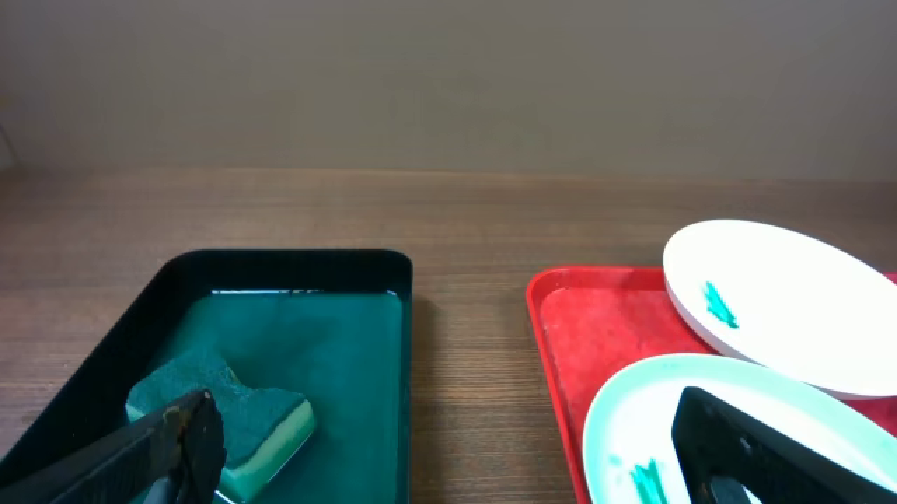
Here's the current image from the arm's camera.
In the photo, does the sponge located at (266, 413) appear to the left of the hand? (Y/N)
Y
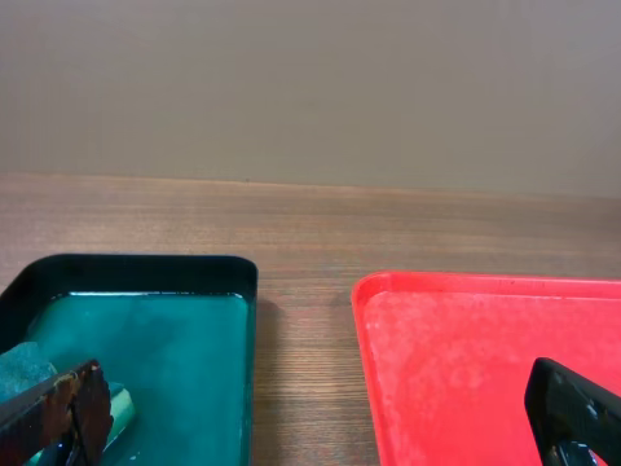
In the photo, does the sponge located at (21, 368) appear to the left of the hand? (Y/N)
Y
